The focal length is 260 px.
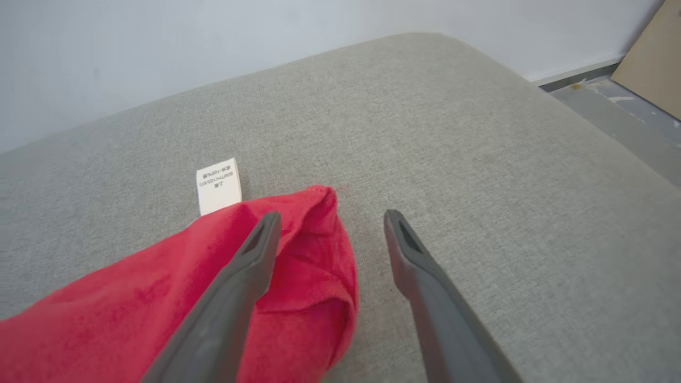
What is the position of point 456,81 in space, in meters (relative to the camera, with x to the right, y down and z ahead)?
(0.112, -0.128, 0.252)

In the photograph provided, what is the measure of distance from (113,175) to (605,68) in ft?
3.732

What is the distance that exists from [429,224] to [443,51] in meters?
0.246

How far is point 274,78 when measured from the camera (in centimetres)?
28.1

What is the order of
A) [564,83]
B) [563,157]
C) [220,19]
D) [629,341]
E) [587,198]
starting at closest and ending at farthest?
[629,341], [587,198], [563,157], [220,19], [564,83]

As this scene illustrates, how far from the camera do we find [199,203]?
6.37 inches

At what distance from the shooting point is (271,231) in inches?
3.77

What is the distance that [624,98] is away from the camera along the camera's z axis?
669 millimetres

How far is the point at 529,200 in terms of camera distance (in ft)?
0.540

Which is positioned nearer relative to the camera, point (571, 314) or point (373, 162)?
point (571, 314)

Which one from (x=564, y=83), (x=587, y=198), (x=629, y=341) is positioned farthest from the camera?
(x=564, y=83)

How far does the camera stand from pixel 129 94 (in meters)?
0.404

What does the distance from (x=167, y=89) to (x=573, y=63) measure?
96.4 cm

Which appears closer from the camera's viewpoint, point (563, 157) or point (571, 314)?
point (571, 314)

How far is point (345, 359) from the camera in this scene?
12.1cm

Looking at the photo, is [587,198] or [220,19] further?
[220,19]

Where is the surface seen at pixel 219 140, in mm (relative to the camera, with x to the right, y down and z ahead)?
(-100, -59, 212)

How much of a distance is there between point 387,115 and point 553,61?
72.0cm

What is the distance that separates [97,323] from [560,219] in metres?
0.264

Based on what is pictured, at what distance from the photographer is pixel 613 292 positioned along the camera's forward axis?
0.432ft

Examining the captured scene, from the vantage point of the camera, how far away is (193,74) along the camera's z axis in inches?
16.38

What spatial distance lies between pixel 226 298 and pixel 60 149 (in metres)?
0.306

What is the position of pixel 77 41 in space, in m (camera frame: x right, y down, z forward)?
(-0.369, -0.237, 0.336)
